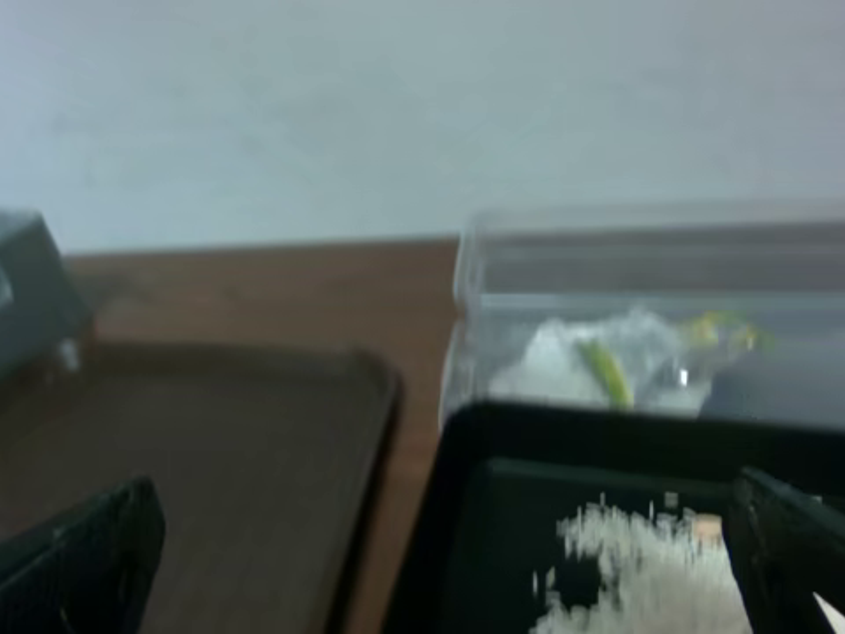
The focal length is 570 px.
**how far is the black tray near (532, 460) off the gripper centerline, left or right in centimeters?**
My estimate is 6 cm to the right.

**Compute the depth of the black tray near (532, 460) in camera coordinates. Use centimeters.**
The black tray near (532, 460) sits about 32 cm away.

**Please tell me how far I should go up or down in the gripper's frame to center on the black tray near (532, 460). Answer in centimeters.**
For the arm to point straight at the black tray near (532, 460), its up/down shift in the gripper frame is 14 cm down.

